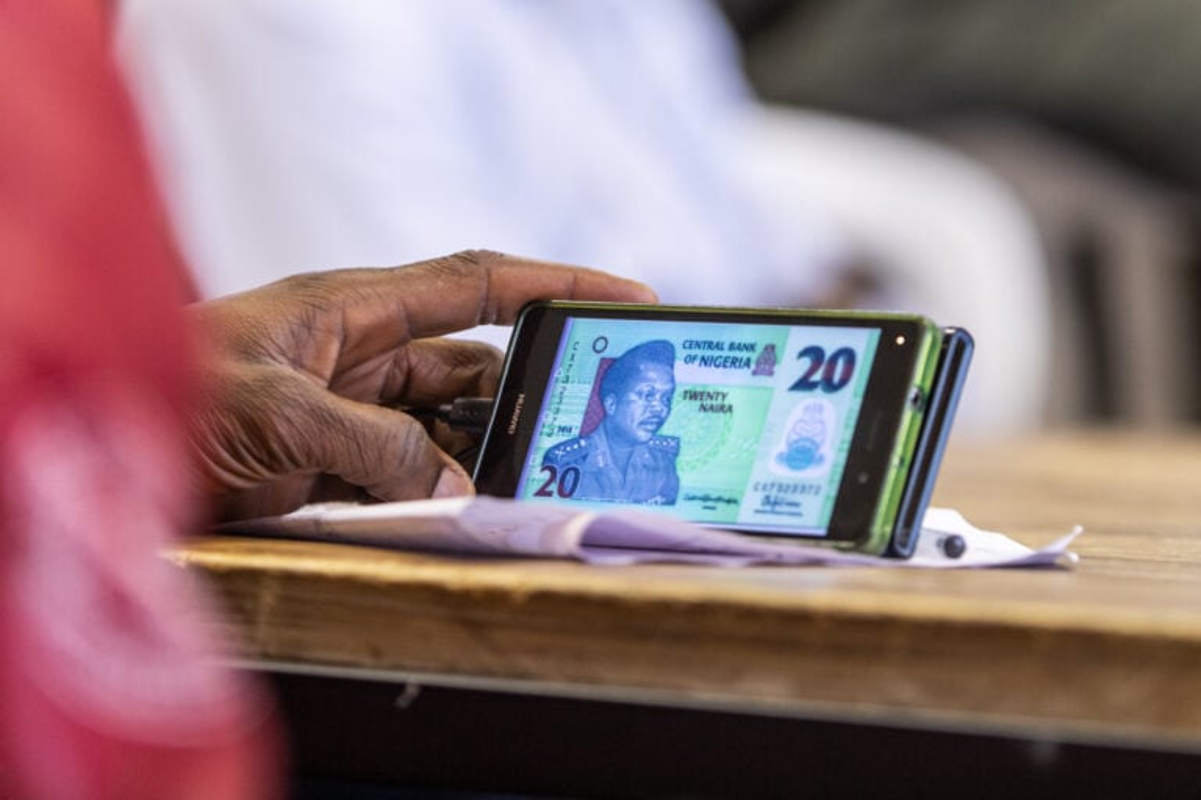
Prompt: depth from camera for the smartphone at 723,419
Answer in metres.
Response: 0.781 m

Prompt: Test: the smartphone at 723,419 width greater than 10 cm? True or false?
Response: False

